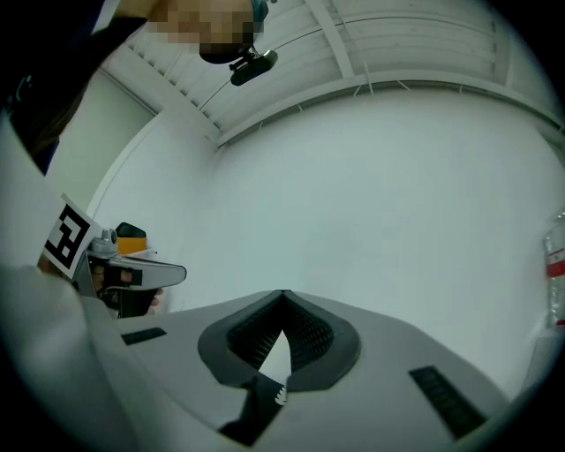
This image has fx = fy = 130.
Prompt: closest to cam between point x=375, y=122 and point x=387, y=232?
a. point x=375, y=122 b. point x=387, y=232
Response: b

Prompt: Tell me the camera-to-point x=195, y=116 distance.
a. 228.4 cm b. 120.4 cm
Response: b

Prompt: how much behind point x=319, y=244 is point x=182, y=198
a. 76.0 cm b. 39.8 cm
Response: a

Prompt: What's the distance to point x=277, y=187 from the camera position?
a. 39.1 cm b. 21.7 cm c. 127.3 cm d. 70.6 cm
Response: d

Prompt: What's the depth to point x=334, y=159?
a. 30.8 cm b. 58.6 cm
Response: b

